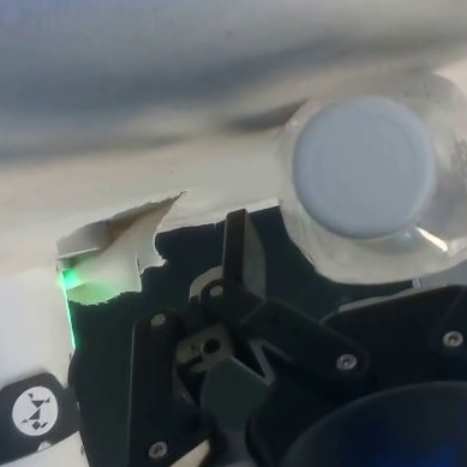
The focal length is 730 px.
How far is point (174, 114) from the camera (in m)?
0.200
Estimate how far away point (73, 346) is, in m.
0.640
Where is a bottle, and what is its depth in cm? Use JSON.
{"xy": [383, 190], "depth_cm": 15.9}
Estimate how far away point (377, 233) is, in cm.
16.1
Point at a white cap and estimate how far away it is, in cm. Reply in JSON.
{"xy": [364, 154], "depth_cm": 15.9}
